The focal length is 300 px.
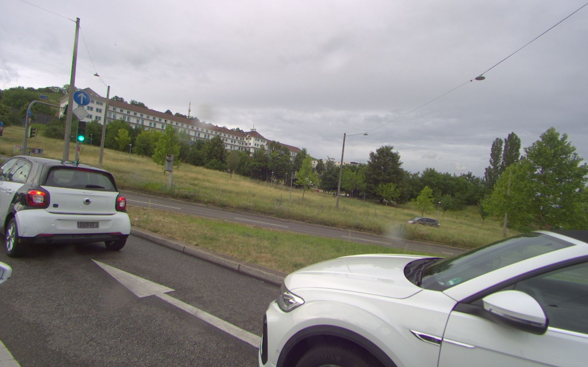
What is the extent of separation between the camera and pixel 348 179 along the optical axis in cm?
6607

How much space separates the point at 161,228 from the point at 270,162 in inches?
2836

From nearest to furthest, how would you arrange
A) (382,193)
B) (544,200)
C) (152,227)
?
(152,227) → (544,200) → (382,193)

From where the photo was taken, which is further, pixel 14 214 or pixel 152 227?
pixel 152 227

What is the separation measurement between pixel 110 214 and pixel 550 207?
31.0 meters

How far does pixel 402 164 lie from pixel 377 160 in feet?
21.9

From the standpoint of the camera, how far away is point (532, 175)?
1052 inches

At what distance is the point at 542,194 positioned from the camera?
28.2 meters

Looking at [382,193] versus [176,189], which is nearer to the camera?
[176,189]

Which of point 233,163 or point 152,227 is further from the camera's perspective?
point 233,163

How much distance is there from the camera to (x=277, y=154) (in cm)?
7931

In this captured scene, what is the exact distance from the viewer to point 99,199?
516 centimetres

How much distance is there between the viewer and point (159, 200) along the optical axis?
64.0 feet

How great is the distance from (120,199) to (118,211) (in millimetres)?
208

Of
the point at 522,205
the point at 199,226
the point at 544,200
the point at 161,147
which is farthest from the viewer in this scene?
the point at 161,147

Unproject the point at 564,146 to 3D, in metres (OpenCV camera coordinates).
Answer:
(22.89, -3.69, 25.70)

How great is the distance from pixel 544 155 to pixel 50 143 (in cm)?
8275

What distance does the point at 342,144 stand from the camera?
42.8 meters

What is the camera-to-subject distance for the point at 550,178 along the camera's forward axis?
25605 mm

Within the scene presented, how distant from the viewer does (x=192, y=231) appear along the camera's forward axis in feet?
27.7

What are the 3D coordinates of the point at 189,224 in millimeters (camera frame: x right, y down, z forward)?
(-3708, 1089, 10604)

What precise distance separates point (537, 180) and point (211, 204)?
2902cm

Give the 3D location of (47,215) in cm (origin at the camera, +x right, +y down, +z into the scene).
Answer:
(-377, 35, 460)
